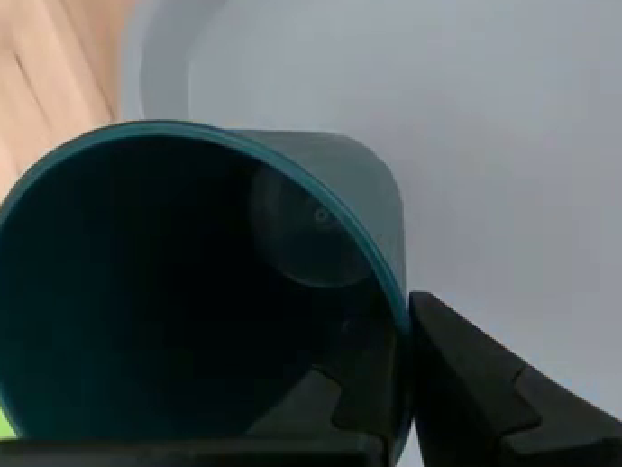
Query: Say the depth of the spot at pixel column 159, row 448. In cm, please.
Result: roughly 3.7cm
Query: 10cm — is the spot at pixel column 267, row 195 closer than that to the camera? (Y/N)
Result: N
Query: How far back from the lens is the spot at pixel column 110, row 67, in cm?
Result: roughly 26.1cm
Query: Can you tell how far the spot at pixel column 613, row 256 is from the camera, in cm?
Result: roughly 20.2cm
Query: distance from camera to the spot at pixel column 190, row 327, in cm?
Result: roughly 15.2cm
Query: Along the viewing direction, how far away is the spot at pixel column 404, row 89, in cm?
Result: roughly 22.4cm
